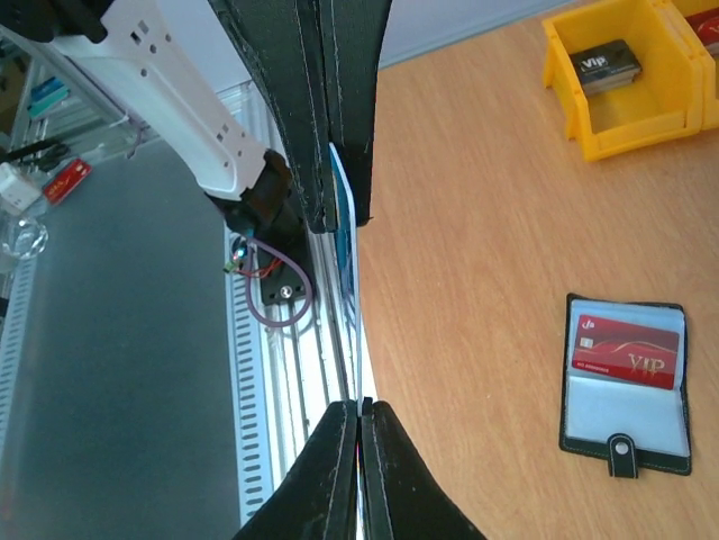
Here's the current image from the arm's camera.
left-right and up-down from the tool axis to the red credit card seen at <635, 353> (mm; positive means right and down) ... 261, 183
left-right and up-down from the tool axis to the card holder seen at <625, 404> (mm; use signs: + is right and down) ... 246, 219
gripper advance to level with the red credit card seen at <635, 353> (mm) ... 269
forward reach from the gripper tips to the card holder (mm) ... 241
